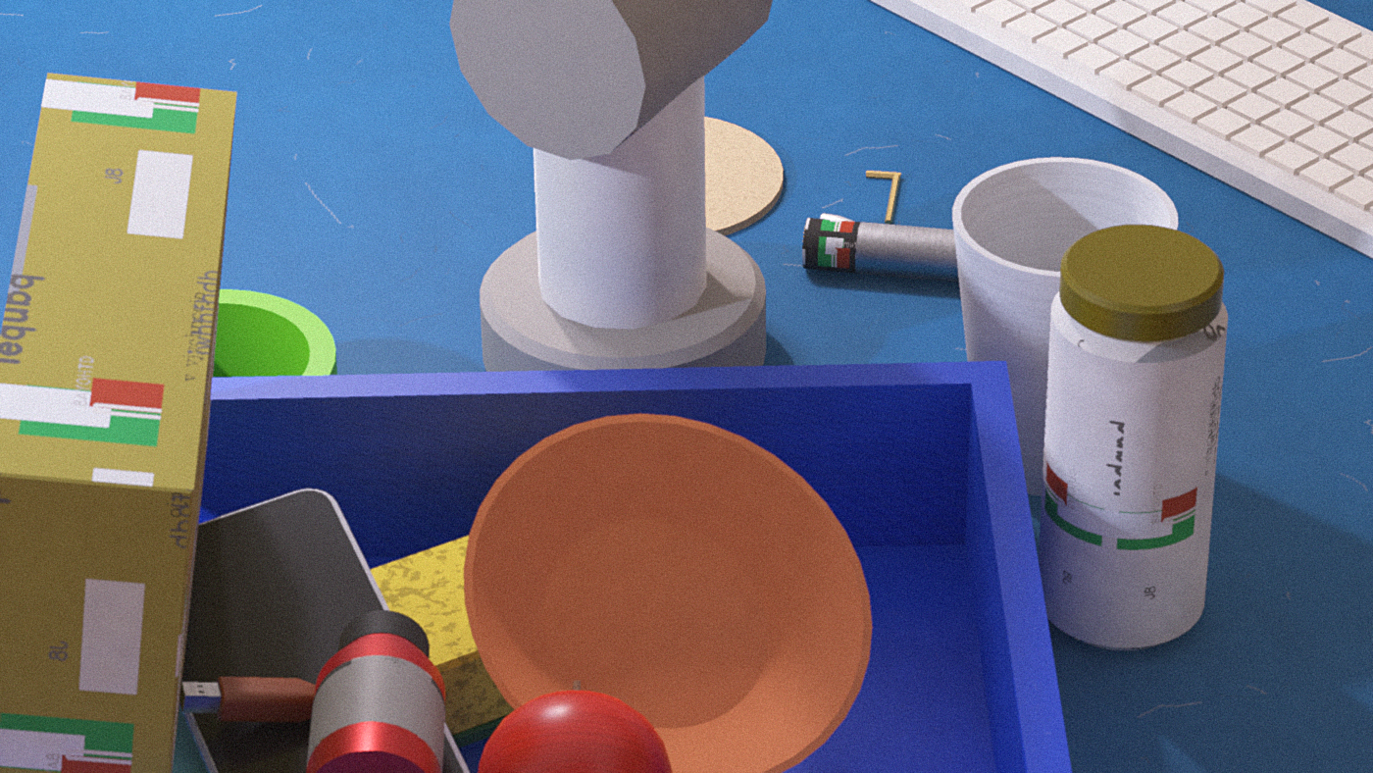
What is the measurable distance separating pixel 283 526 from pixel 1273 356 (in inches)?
16.64

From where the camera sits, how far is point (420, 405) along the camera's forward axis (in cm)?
135.3

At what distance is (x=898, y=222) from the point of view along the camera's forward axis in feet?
5.191

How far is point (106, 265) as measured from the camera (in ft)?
3.828

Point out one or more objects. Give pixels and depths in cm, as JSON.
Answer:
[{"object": "hex key", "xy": [892, 192], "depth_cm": 159.6}, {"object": "battery", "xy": [880, 249], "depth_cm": 153.5}]

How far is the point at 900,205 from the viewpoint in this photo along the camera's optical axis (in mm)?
1593

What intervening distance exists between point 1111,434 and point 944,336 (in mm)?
231

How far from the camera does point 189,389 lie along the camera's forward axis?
1.126m

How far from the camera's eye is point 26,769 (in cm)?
115.7

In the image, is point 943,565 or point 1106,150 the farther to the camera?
point 1106,150

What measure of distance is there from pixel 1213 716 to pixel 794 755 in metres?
0.163

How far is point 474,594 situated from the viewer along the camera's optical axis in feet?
4.081

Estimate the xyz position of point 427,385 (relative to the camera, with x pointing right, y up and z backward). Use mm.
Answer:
(-93, 1, -1355)

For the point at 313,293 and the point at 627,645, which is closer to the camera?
the point at 627,645

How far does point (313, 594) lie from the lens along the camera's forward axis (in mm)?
1282

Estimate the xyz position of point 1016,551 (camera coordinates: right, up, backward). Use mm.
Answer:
(111, -55, -1270)

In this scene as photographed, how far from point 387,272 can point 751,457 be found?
0.303m

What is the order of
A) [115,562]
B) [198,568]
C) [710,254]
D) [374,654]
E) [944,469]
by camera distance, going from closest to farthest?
[115,562]
[374,654]
[198,568]
[944,469]
[710,254]
